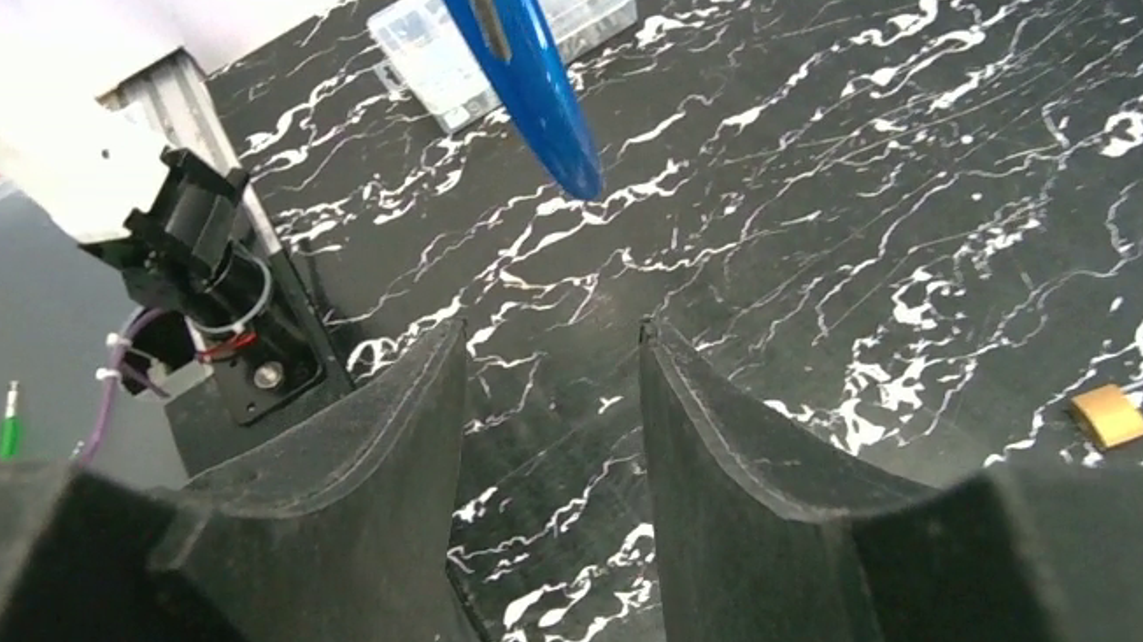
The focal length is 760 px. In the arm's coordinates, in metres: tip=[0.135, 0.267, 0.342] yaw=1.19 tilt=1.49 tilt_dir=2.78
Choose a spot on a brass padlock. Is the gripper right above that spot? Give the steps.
Brass padlock: pixel (1114, 421)
Going straight down, the gripper lands at: (672, 610)
Error right in the picture ~ 0.248 m
Error up in the picture ~ 0.079 m
Picture right, in the arm's axes = (cos(yaw), sin(yaw)) = (cos(1.19), sin(1.19)) = (0.372, 0.928)
Picture up, in the arm's axes = (-sin(yaw), cos(yaw)) = (-0.928, 0.372)
Move = error right * picture right + error up * picture up = 0.248 * (0.372, 0.928) + 0.079 * (-0.928, 0.372) = (0.019, 0.260) m
Target = tip + move = (0.135, 0.267) + (0.019, 0.260) = (0.154, 0.527) m
Length of the move = sqrt(0.019**2 + 0.260**2) = 0.261 m
Lined up (within 0.02 m)? 0.261 >= 0.02, so no
